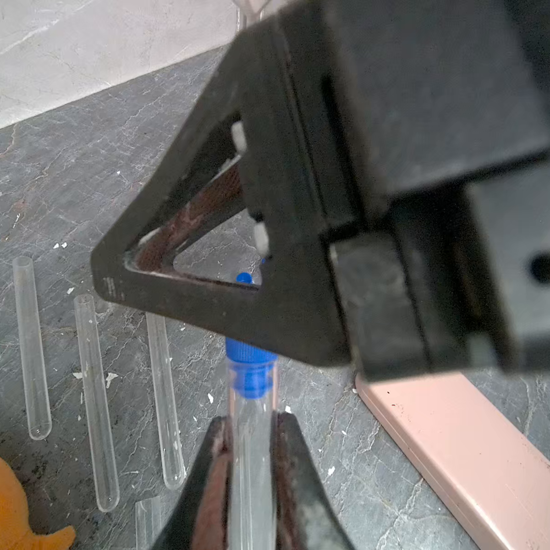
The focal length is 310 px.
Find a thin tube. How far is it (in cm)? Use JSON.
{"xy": [161, 361], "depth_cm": 25.0}
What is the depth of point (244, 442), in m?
0.08
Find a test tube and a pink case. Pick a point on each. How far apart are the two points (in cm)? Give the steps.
Test tube: pixel (106, 482), depth ~ 20.8 cm
Pink case: pixel (518, 507), depth ~ 19.6 cm
Difference in the image plane ~ 26.9 cm
Depth difference = 20.8 - 19.6 = 1.2 cm
Total distance = sqrt(difference in the image plane**2 + depth difference**2) = sqrt(26.9**2 + 1.2**2) = 26.9 cm
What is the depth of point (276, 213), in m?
0.06
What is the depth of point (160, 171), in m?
0.08
